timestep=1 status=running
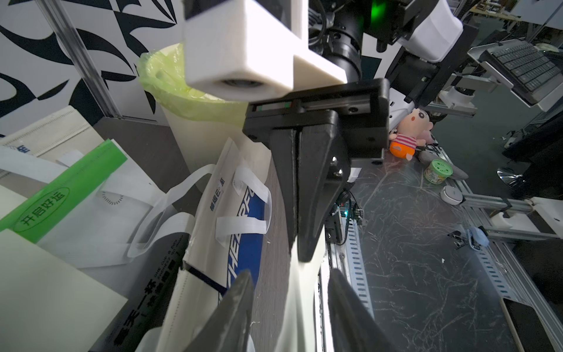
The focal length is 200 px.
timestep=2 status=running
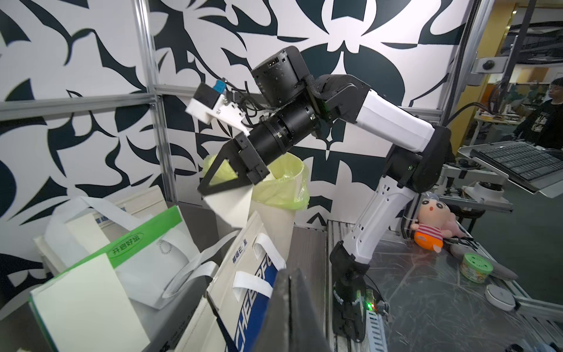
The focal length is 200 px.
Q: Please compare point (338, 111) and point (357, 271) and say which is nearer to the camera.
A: point (338, 111)
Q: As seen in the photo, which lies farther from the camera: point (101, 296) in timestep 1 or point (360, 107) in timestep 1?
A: point (101, 296) in timestep 1
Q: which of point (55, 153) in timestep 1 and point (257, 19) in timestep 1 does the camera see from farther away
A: point (55, 153) in timestep 1
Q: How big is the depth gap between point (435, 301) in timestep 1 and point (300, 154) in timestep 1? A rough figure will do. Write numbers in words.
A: thirty-two centimetres
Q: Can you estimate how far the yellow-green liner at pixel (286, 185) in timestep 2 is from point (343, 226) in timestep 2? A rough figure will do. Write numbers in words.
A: forty-five centimetres
